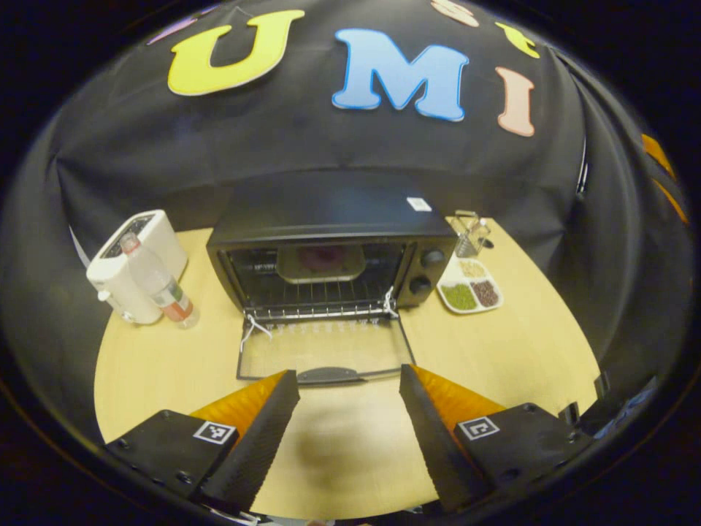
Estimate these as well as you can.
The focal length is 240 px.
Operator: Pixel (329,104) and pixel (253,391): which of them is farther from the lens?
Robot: Pixel (329,104).
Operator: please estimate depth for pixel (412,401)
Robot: 112mm.
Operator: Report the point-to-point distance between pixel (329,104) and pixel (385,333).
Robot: 556mm.
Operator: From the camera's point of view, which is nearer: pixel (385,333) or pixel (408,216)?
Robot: Pixel (408,216).
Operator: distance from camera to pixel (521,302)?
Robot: 426mm.
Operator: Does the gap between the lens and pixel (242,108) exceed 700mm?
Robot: Nope.
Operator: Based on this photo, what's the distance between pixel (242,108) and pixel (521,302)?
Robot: 808mm.
